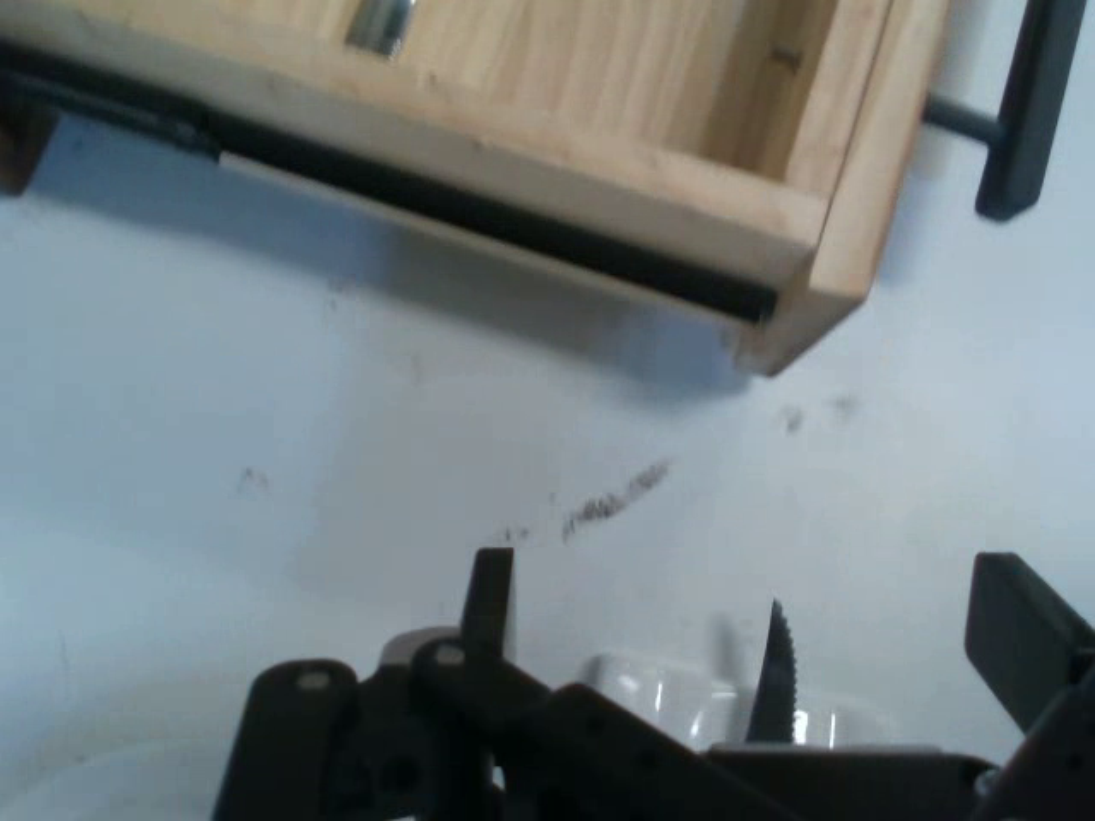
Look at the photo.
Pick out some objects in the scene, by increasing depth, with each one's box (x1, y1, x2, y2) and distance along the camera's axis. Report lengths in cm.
black serrated knife: [746, 600, 797, 742], 35.4 cm
wooden drawer: [0, 0, 950, 373], 37.9 cm

